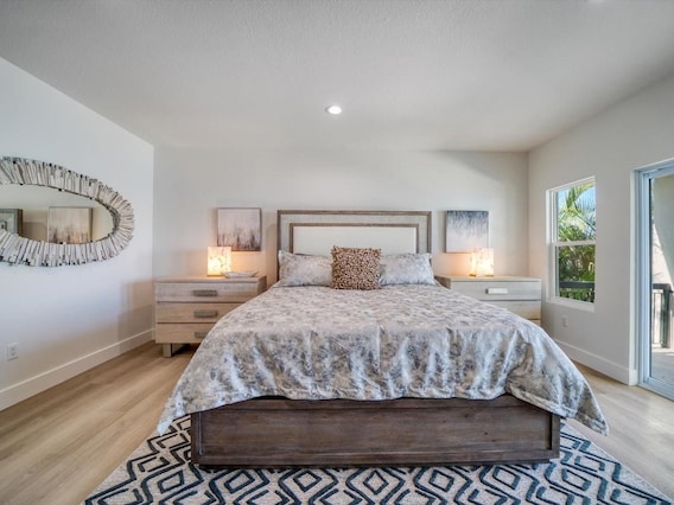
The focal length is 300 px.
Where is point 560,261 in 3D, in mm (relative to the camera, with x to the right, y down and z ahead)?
(2508, 100, 3371)

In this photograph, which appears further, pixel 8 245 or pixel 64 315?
pixel 64 315

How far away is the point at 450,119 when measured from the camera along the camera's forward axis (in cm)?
286

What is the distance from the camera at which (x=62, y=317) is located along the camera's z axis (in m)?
2.59

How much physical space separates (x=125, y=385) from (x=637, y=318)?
4193 mm

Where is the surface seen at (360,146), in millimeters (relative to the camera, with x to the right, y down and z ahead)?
(279, -1263, 3619)

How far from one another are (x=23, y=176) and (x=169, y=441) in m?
2.16

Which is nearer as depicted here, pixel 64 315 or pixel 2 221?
pixel 2 221

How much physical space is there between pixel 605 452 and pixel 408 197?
9.35ft

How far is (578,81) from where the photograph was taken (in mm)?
2211

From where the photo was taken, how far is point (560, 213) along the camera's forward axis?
11.2 feet

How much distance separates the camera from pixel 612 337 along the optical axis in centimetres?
259

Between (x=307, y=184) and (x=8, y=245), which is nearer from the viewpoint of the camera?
(x=8, y=245)

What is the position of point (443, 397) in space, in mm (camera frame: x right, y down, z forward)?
(520, 709, 1478)

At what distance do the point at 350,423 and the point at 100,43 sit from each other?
2635 mm

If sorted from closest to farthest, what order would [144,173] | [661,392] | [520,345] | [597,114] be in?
[520,345]
[661,392]
[597,114]
[144,173]

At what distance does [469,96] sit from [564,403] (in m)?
2.22

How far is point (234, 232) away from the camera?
372 centimetres

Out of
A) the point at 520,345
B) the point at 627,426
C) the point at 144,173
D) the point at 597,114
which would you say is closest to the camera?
the point at 520,345

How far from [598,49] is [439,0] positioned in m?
1.15

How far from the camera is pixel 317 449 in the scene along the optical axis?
149 centimetres

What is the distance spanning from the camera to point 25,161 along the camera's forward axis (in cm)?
226

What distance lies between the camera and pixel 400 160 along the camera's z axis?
12.4 feet
